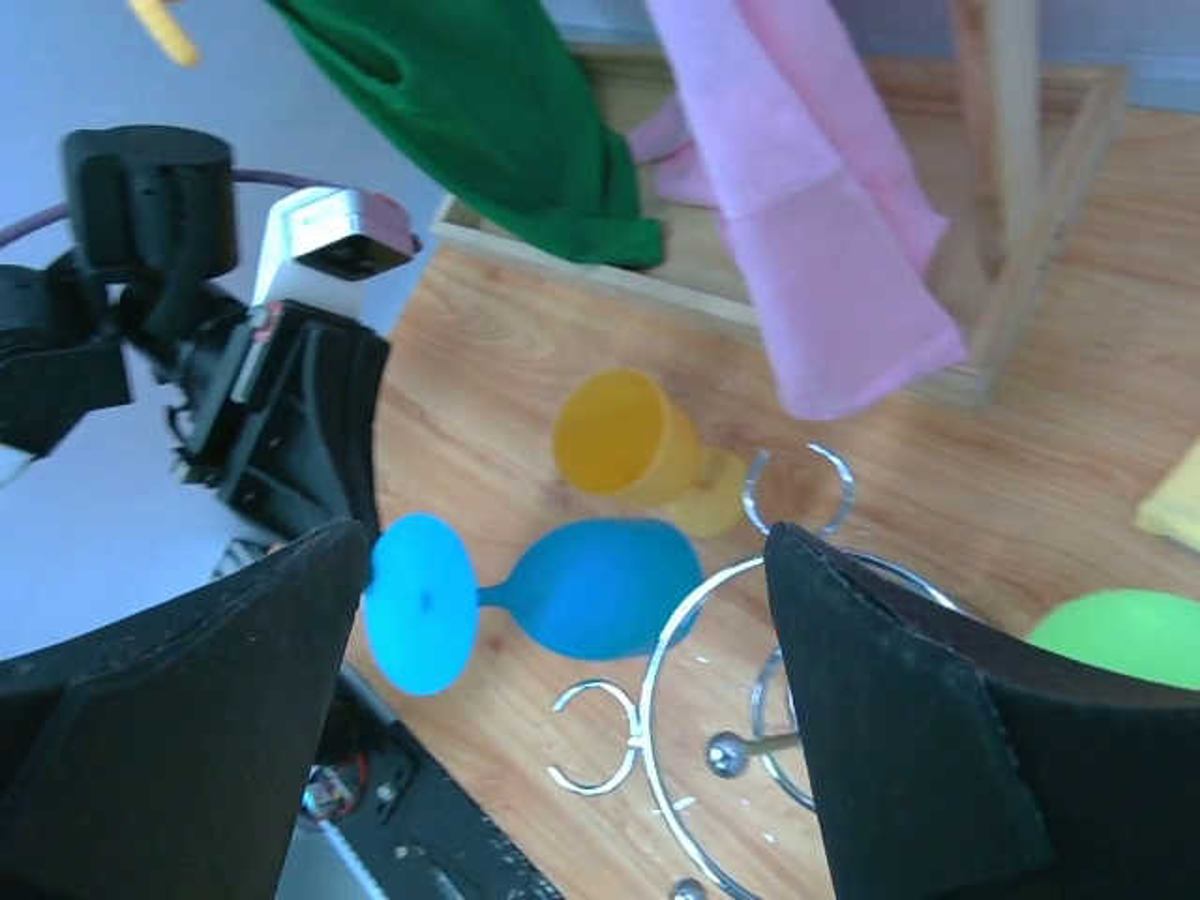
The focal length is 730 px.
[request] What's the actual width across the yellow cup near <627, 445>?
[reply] about 7.0 centimetres
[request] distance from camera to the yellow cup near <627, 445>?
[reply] about 51.1 centimetres
